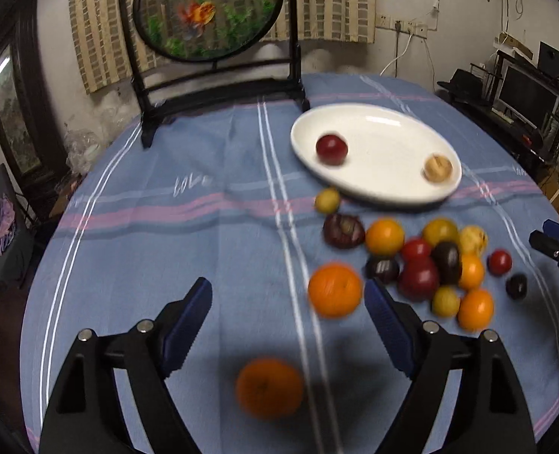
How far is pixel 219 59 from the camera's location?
1.196 ft

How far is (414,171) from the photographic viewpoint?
0.913ft

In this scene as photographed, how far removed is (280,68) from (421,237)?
1071 mm

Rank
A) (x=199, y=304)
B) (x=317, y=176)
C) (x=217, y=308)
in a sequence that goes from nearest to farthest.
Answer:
1. (x=199, y=304)
2. (x=217, y=308)
3. (x=317, y=176)

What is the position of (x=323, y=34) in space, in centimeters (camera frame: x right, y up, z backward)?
(17.9, 80.5, -71.1)

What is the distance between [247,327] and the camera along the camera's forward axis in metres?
0.175

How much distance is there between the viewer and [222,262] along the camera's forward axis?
0.213m

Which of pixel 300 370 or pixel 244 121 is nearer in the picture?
pixel 300 370

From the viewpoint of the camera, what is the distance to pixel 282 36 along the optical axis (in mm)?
735

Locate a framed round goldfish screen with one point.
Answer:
(208,16)

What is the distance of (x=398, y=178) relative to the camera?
272 mm

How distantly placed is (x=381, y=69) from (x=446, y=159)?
3.433 ft

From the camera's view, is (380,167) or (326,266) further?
(380,167)

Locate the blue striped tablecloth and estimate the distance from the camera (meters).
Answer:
[174,223], 0.249 meters

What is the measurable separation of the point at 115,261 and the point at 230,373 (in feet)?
0.602

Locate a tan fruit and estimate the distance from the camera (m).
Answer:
(437, 168), 0.246 m

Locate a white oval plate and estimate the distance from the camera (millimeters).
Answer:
(393, 167), 286 millimeters

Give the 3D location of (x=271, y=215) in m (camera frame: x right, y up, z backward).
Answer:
(-0.008, 0.012, -0.251)

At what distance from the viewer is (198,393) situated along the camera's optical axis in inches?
5.42

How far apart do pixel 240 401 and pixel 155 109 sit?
535 mm

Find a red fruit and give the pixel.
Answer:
(331, 150)

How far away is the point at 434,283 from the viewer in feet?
0.504
